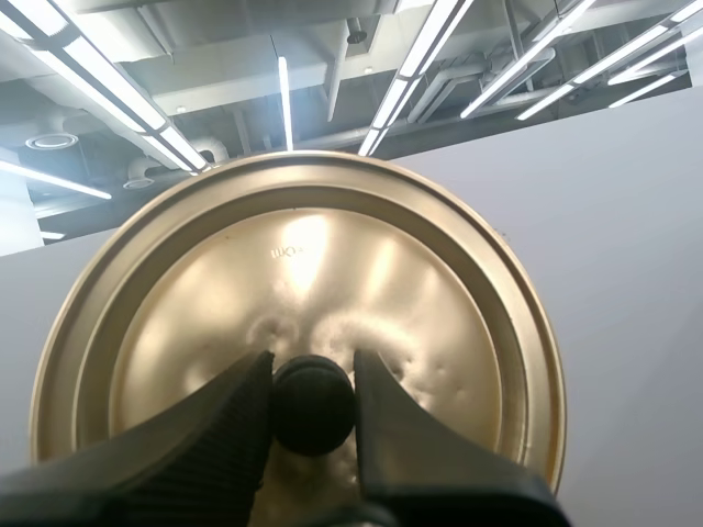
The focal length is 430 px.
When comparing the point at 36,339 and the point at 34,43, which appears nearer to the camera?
the point at 36,339

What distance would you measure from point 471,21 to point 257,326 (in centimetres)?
470.0

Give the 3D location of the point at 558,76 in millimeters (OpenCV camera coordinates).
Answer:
(2384, -2233, 5070)

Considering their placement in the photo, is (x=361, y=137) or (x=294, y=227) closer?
(x=294, y=227)

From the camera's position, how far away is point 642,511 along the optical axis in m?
0.571

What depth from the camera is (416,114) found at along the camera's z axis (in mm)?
5016

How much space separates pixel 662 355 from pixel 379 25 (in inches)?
144.65

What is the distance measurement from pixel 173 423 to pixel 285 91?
11.424ft

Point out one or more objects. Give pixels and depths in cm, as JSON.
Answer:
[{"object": "gold lid", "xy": [298, 318], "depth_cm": 14.7}]

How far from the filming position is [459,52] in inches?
172.38

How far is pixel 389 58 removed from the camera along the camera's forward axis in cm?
422.4

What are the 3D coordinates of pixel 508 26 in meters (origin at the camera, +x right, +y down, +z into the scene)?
(1.453, -2.308, 4.139)

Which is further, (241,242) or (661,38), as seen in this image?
(661,38)

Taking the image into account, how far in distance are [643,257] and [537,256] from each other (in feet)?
0.499

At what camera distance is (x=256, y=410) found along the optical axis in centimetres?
10.7

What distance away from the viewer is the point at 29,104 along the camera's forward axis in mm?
2892

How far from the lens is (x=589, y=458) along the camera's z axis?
561 millimetres

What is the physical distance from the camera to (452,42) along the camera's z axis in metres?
4.141
